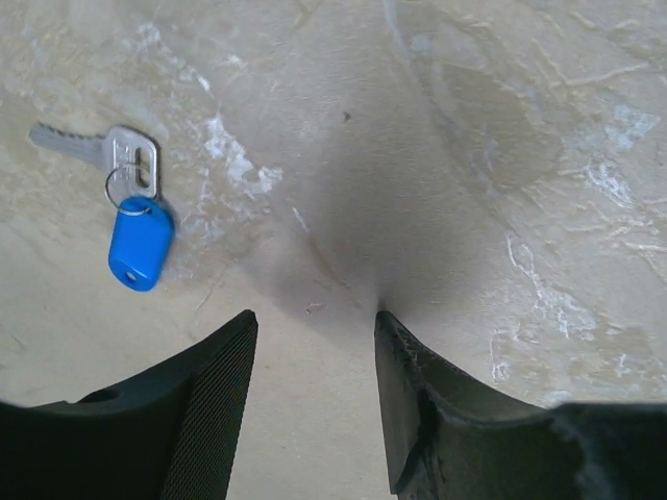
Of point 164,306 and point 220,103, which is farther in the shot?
point 164,306

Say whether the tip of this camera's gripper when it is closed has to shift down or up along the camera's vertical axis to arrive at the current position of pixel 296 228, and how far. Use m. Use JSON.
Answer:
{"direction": "up", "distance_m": 0.034}

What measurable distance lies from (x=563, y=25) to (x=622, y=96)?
0.02m

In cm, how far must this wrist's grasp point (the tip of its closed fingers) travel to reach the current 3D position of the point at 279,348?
3.3

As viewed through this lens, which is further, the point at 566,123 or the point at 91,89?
the point at 91,89

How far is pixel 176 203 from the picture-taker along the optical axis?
0.488 ft

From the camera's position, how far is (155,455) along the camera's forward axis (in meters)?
0.06

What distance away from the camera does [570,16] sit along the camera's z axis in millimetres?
96

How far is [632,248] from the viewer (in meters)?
0.12

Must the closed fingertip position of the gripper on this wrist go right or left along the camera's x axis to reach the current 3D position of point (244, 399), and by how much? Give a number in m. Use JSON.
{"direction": "left", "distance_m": 0.020}

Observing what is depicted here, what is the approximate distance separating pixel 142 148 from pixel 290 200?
0.06 m

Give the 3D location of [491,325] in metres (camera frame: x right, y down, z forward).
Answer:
(0.054, 0.025, 0.142)

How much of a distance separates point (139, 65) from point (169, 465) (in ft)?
0.39

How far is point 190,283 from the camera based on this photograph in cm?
16.7

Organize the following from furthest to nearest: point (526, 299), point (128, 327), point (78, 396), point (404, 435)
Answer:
point (78, 396), point (128, 327), point (526, 299), point (404, 435)

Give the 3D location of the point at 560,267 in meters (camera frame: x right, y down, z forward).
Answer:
(0.069, 0.004, 0.126)

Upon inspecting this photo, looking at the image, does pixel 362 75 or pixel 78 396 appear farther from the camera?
pixel 78 396

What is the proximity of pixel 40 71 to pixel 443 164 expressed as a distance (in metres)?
0.14

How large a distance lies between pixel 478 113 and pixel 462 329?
75 mm

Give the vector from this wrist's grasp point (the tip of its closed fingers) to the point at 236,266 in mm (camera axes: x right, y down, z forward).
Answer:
(-31, -20, 8)

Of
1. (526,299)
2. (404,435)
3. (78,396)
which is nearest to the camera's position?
(404,435)

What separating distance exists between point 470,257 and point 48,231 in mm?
173

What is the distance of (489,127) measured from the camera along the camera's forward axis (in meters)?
0.11

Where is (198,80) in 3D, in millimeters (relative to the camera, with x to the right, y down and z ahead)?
(-43, -54, 125)

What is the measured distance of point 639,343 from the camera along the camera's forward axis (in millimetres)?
132

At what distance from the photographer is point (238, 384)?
11.5 cm

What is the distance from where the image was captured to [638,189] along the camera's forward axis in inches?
4.33
